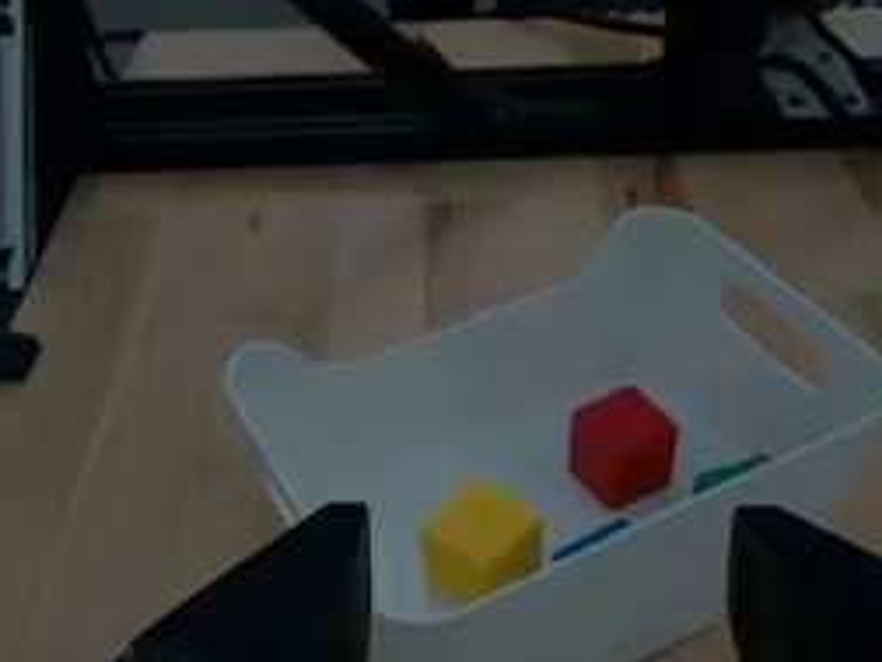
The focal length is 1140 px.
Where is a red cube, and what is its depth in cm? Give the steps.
Position in the image: (624, 446)
Edge pixels: (623, 387), (623, 506)
Apparent span = 506 - 387 = 119 px
True span ≈ 4.5 cm
Distance from the camera = focal length · true span / apparent span = 1140 · 4.5 / 119 = 43.1 cm
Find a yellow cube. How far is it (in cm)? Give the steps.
Position in the image: (484, 541)
Edge pixels: (421, 542), (540, 542)
Apparent span = 540 - 421 = 119 px
True span ≈ 3.9 cm
Distance from the camera = focal length · true span / apparent span = 1140 · 3.9 / 119 = 37.4 cm
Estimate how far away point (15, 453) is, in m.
0.47
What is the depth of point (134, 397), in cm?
49.7
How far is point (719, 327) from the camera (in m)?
0.44
